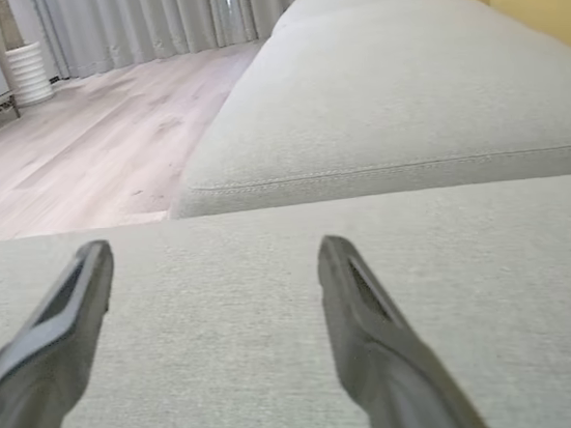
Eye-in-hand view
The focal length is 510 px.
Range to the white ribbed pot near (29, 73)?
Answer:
about 3.033 m
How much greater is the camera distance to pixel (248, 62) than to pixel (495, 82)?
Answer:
about 2.231 m
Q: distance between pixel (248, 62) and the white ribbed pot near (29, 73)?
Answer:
about 1.411 m
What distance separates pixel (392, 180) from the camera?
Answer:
about 0.556 m
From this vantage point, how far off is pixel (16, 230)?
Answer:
about 1.410 m
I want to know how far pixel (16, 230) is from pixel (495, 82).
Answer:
about 1.307 m
